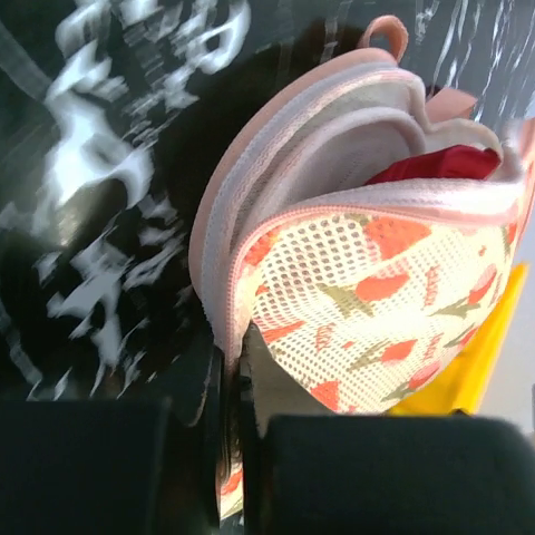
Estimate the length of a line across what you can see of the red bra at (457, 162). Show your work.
Actual size ≈ 3.6 cm
Endpoints: (392, 165), (500, 161)
Size in pixels = √((500 − 392)² + (165 − 161)²) = 108 px
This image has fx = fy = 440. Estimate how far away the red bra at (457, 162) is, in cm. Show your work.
Depth = focal length × actual size / size in pixels = 440 × 3.6 / 108 = 14.7 cm
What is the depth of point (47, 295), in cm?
10.4
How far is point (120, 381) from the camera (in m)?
0.133
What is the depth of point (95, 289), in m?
0.114
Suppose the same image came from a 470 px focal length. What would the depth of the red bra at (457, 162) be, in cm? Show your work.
Depth = focal length × actual size / size in pixels = 470 × 3.6 / 108 = 15.7 cm
